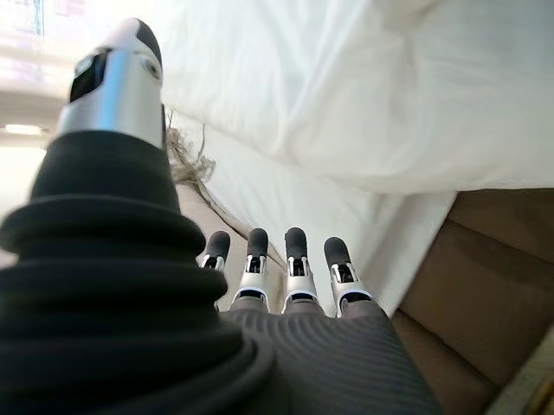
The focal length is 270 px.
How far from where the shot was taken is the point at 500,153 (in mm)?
239

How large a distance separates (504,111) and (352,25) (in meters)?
0.14

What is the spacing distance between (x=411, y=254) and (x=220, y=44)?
19.90 inches

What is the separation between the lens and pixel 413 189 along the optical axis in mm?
320

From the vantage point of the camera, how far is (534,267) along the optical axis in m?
0.36

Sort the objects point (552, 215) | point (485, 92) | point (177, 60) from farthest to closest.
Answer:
point (177, 60), point (552, 215), point (485, 92)

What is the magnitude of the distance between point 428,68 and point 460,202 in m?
0.28

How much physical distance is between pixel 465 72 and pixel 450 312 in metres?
0.38

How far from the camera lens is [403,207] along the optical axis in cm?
41.4

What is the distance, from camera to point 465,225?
0.42 m

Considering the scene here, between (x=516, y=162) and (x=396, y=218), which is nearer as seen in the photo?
(x=516, y=162)

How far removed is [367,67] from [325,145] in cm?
8.7

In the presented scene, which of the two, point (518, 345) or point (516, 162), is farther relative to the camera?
point (518, 345)

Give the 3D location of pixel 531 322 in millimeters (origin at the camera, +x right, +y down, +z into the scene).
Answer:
(360, 174, 364)

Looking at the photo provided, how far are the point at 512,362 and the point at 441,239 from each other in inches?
7.08

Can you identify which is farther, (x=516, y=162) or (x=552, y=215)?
(x=552, y=215)

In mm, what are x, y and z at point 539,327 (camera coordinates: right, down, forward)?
(367, 179, 360)

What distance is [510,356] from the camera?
1.247 feet

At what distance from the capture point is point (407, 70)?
0.790 ft

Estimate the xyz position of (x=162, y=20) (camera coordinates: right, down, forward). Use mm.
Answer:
(-276, -490, 801)

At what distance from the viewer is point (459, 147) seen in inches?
9.69

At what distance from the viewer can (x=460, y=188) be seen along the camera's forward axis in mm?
296

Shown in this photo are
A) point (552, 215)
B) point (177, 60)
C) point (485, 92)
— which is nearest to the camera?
point (485, 92)
